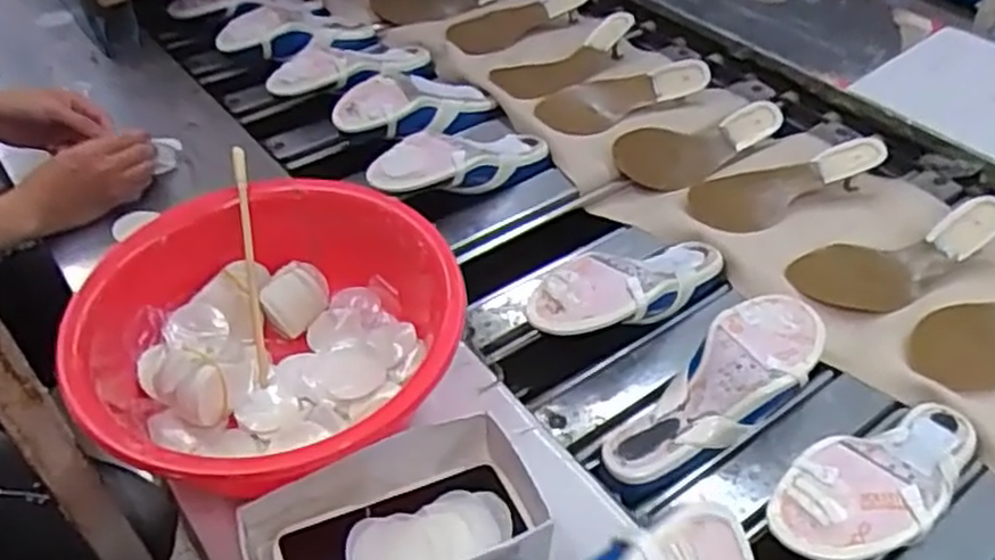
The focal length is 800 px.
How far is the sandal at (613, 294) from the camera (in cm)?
76.1
